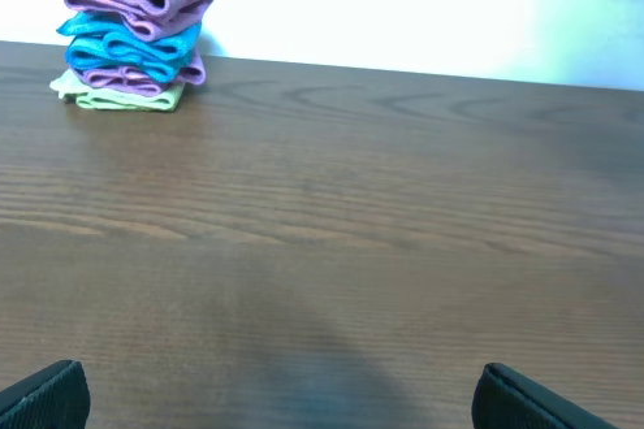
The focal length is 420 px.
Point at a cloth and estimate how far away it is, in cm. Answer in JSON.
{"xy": [108, 99], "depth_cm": 43.7}
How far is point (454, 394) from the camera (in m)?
0.247
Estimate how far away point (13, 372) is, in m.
0.234
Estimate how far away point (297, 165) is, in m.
0.402
